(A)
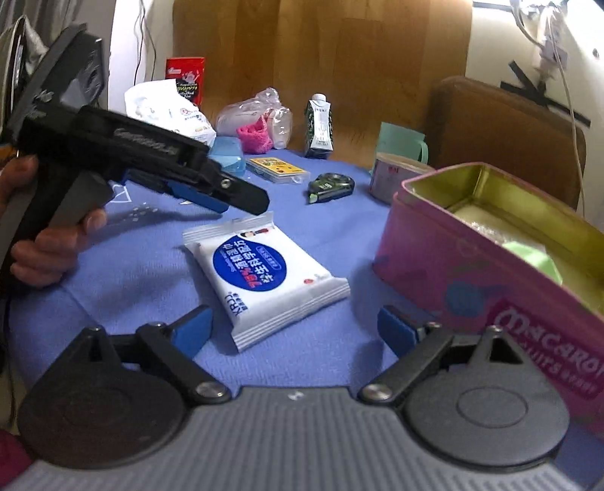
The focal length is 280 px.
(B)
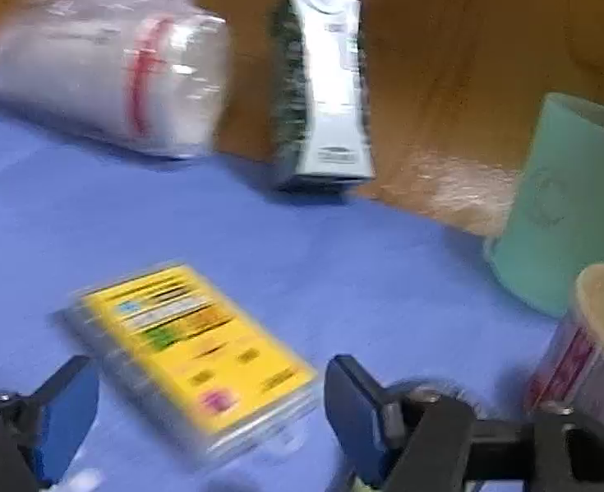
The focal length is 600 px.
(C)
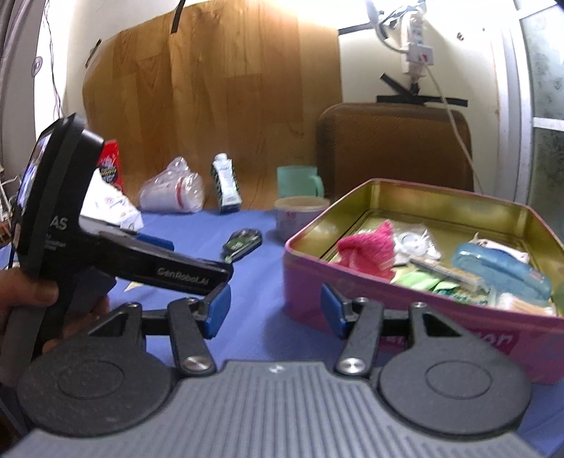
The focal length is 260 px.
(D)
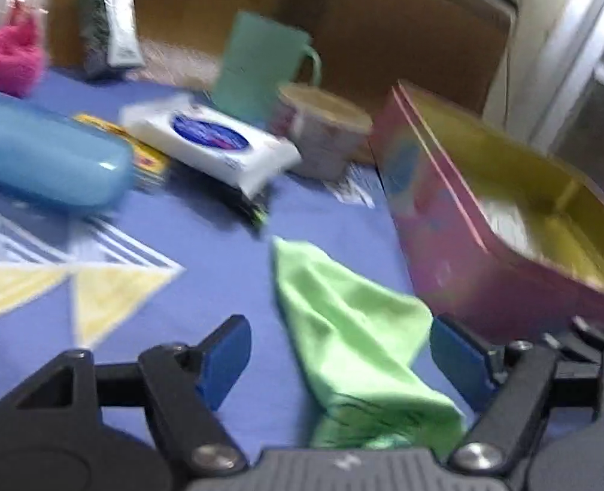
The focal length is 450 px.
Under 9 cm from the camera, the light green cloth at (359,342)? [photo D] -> no
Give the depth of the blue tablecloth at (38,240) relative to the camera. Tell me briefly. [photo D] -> 18.3 cm from the camera.
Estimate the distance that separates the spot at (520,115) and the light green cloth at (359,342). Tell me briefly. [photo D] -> 67.9 cm
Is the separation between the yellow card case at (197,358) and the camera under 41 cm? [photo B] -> yes
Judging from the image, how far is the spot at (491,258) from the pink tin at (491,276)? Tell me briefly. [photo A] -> approx 1.1 cm
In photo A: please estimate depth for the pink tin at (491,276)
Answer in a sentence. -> That's 12.8 cm.
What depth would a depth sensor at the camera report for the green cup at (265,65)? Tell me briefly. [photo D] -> 39.9 cm from the camera.
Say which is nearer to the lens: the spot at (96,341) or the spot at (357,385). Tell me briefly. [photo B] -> The spot at (357,385).
